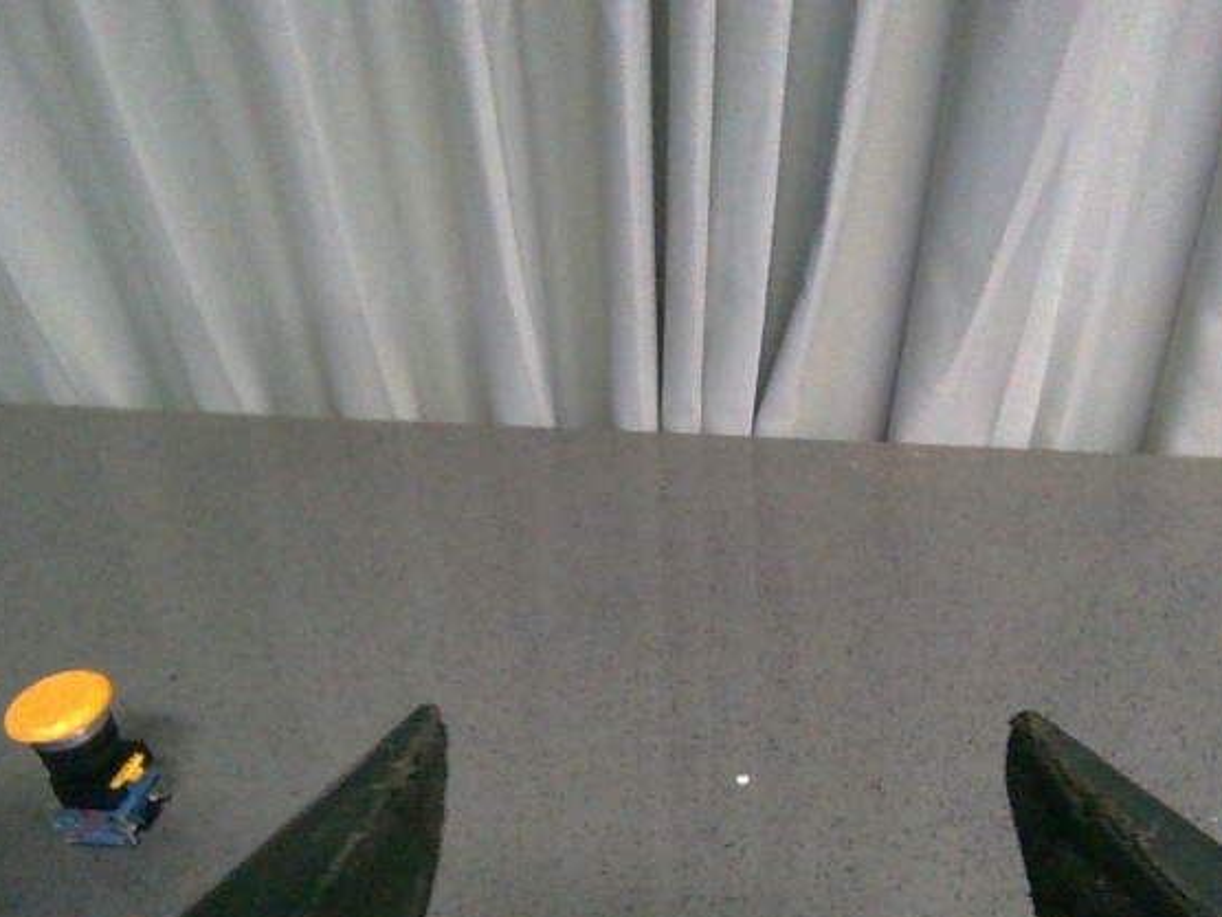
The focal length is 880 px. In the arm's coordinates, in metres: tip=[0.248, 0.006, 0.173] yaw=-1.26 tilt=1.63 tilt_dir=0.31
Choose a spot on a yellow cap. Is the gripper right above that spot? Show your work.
Yellow cap: at (67, 702)
Where the gripper would land: below the picture
Gap right in the picture ~ -0.244 m
Gap up in the picture ~ 0.195 m
Picture right, in the arm's axes = (cos(yaw), sin(yaw)) = (cos(-1.26), sin(-1.26)) = (0.306, -0.952)
Picture up, in the arm's axes = (-sin(yaw), cos(yaw)) = (0.952, 0.306)
Move = gap right * picture right + gap up * picture up = -0.244 * (0.306, -0.952) + 0.195 * (0.952, 0.306) = (0.111, 0.292) m
New position = tip + move = (0.248, 0.006) + (0.111, 0.292) = (0.359, 0.298) m
Length of the move = sqrt(0.111**2 + 0.292**2) = 0.312 m
Lined up (within 0.02 m)? 0.312 >= 0.02, so no
